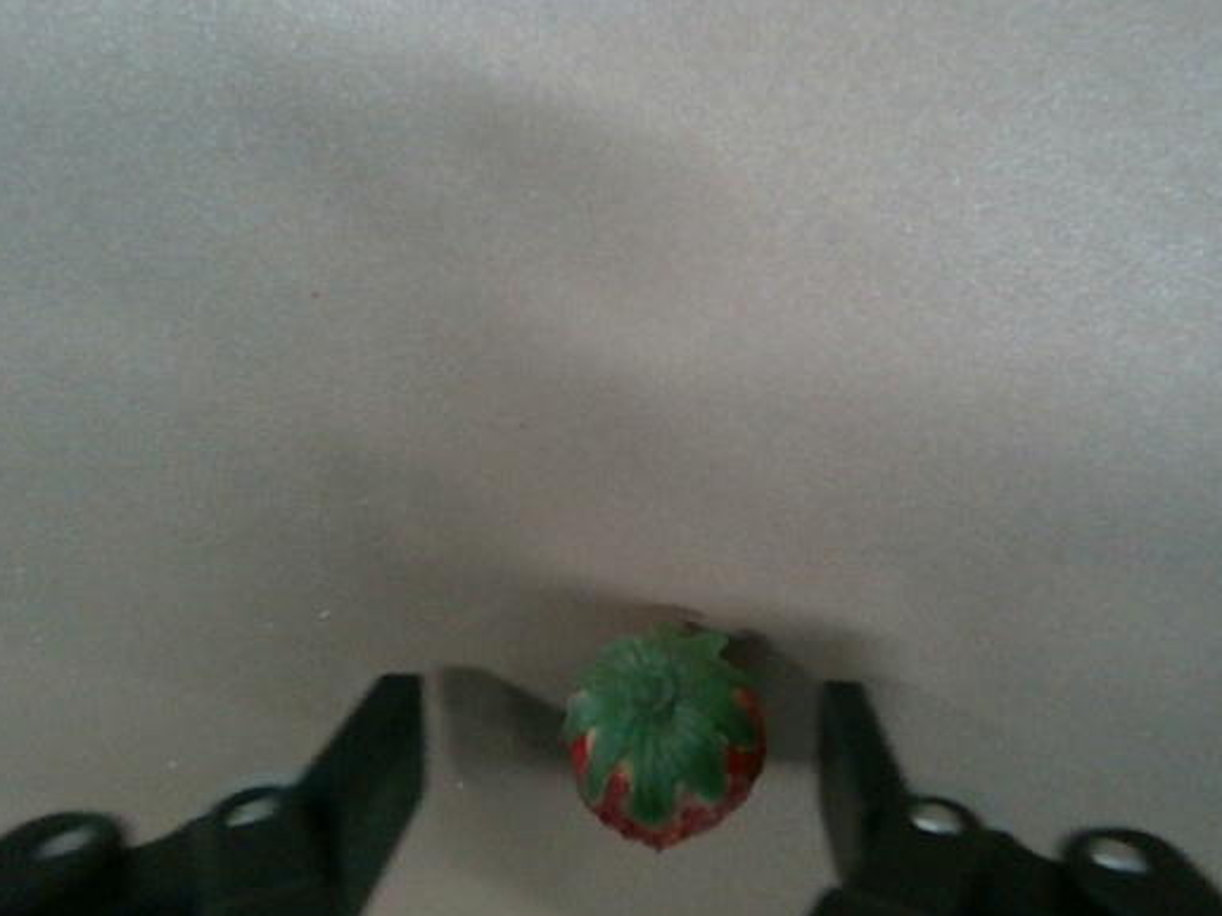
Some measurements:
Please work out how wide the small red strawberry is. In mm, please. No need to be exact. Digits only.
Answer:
30
